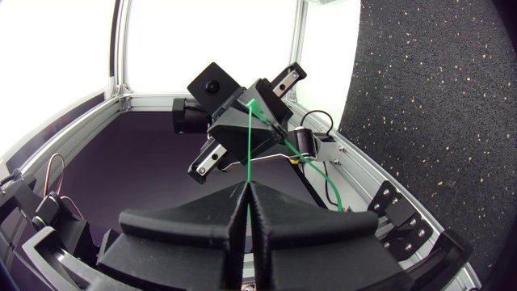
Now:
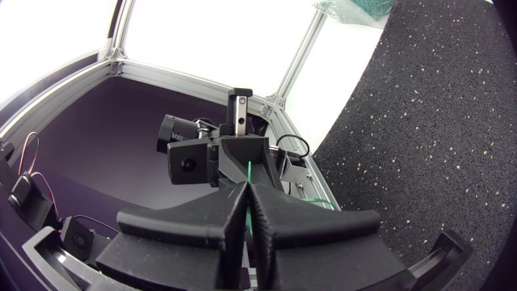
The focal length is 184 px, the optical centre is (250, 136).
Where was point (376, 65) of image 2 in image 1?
[367, 27]
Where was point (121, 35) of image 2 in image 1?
[122, 72]
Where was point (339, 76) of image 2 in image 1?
[338, 50]
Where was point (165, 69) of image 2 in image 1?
[173, 93]
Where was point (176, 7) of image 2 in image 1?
[168, 33]
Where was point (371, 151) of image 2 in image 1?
[390, 102]
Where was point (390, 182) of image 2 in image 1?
[417, 120]
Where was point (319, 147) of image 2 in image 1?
[341, 119]
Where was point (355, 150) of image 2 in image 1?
[375, 107]
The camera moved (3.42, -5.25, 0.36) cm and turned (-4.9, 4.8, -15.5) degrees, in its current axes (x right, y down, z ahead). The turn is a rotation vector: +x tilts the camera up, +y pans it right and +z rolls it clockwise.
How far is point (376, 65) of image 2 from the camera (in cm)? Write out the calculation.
In image 1: (367, 27)
Lens distortion: too large to triangulate
Depth by eye ≈ 33.3 cm
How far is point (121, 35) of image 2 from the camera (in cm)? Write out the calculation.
In image 1: (122, 72)
Lens distortion: too large to triangulate
Depth by eye ≈ 52.4 cm
